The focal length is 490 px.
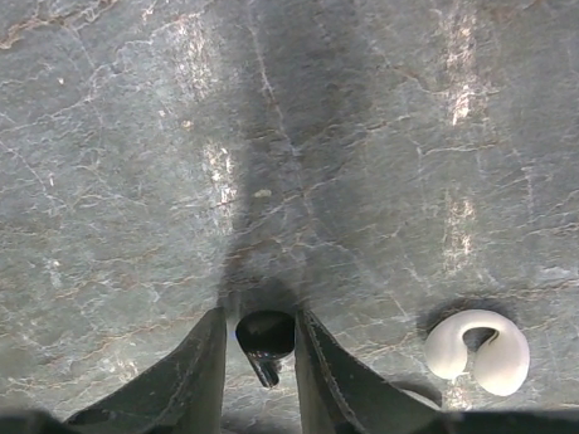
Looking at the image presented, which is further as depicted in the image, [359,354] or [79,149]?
[359,354]

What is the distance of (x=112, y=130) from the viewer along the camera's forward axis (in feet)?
0.422

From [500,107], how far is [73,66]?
0.104 metres

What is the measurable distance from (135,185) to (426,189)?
3.06 inches

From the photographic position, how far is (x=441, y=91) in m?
0.118

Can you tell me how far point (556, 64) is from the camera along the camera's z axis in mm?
113

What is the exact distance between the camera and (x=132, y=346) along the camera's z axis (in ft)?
0.528

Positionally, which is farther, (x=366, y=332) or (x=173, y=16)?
(x=366, y=332)

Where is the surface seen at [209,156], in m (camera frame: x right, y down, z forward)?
(-0.021, -0.016, 0.130)

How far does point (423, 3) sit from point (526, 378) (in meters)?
0.114

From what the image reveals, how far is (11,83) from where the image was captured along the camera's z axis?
4.95 inches

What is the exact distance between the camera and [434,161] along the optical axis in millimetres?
125

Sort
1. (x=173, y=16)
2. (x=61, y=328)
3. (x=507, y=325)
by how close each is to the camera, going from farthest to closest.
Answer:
(x=61, y=328)
(x=507, y=325)
(x=173, y=16)

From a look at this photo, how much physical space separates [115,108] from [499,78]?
9.3 cm

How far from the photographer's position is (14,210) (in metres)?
0.142

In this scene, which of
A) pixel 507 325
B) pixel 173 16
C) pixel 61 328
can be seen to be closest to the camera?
pixel 173 16

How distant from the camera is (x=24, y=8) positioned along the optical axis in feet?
0.385

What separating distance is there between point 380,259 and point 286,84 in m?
0.054

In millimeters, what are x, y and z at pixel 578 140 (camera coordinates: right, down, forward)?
(68, -18, 120)

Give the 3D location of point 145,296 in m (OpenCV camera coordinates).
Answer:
(-0.045, 0.025, 0.151)

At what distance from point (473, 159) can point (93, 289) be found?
0.117 metres

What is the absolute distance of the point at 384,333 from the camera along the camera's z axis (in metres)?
0.149

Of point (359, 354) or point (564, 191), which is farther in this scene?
point (359, 354)
